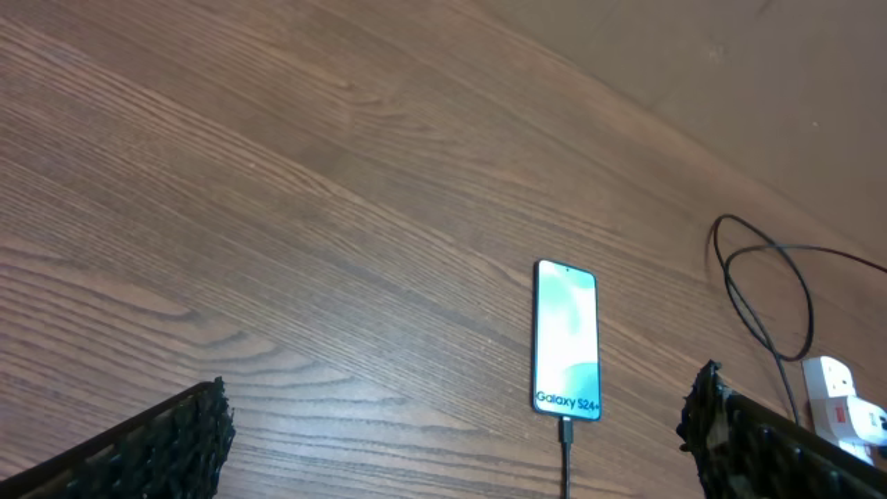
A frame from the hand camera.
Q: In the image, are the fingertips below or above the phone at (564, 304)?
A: below
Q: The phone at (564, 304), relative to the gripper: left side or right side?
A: right
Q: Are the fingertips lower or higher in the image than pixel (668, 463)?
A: higher
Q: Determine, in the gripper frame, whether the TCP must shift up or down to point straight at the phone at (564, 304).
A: down
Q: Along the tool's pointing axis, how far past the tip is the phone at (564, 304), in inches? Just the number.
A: 12.9
